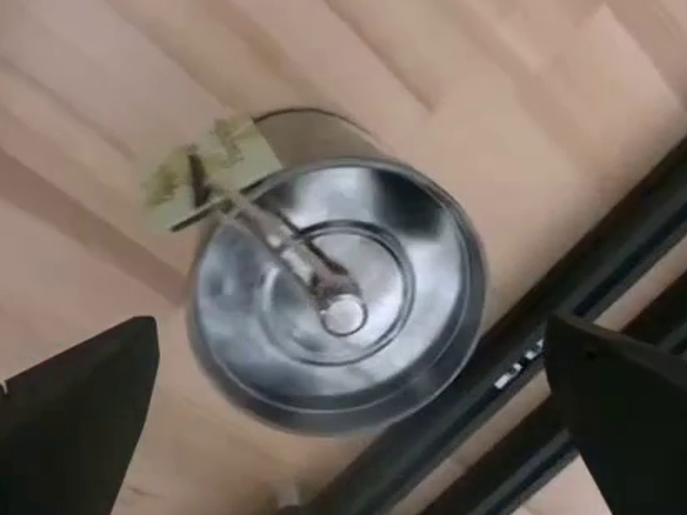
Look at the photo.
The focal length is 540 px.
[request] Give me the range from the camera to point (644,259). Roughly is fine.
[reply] 10 inches
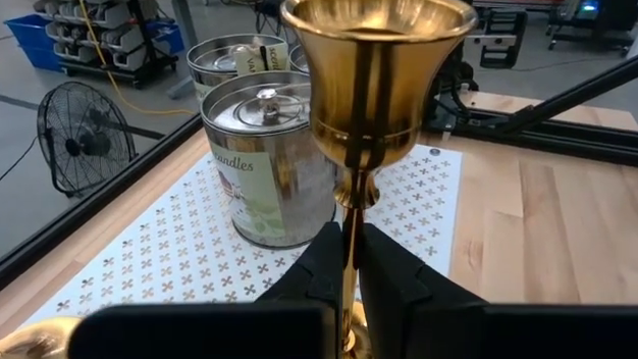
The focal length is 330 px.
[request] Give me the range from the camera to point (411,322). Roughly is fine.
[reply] 2 inches
